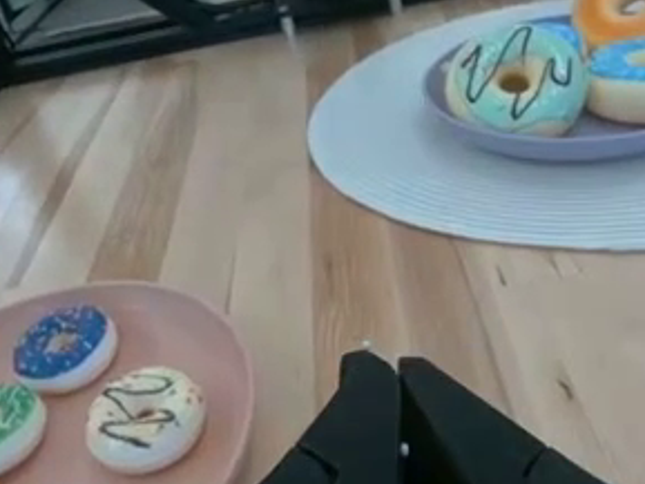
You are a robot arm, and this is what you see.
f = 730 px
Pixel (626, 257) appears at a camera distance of 13.8 inches.
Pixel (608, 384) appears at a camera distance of 11.3 inches.
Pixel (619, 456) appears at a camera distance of 10.2 inches.
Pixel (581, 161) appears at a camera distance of 16.7 inches.
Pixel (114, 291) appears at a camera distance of 14.2 inches.
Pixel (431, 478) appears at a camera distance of 3.2 inches.
